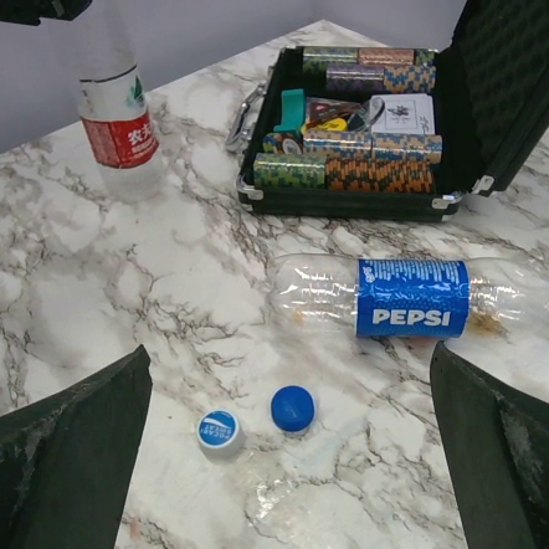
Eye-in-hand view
> Pushing it away from the image centre, which direction does the Pepsi-labelled bottle near (373, 297) go: right or left?
Right.
> Plotting raw top-origin pixel (x, y) centers on a standard y-up chart, which point sits nearer the chart's top, the Pepsi-labelled bottle near (373, 297) or the blue cap near (293, 406)?
The blue cap.
> Is a leftward sweep from the image centre the one that risks meeting the Pepsi-labelled bottle near (373, 297)?
No.
